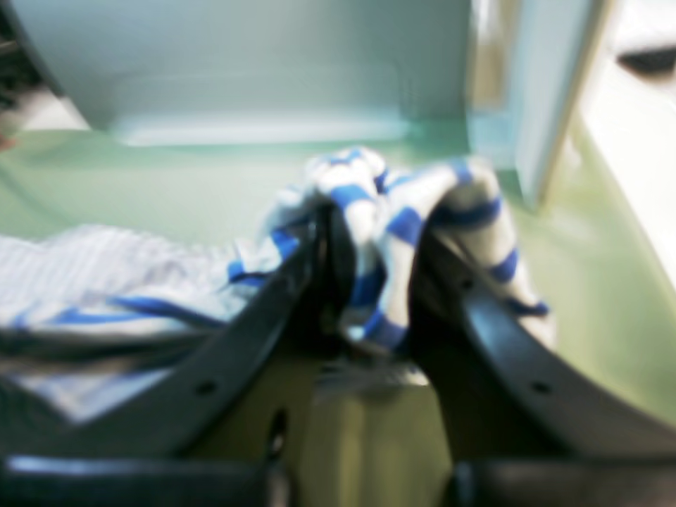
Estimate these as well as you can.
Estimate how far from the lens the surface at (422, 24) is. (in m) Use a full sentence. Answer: In camera coordinates, the surface at (422, 24) has a depth of 0.552 m.
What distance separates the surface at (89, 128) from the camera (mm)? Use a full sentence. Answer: The range from the camera to the surface at (89, 128) is 794 mm.
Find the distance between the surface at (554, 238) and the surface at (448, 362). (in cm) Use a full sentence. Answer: A straight line from the surface at (554, 238) to the surface at (448, 362) would be 40.5 cm long.
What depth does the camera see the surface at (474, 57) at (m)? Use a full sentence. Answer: The distance between the lens and the surface at (474, 57) is 0.578 m.
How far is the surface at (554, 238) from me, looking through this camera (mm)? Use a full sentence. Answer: The distance from the camera to the surface at (554, 238) is 415 mm.
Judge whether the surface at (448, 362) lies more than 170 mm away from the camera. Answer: No
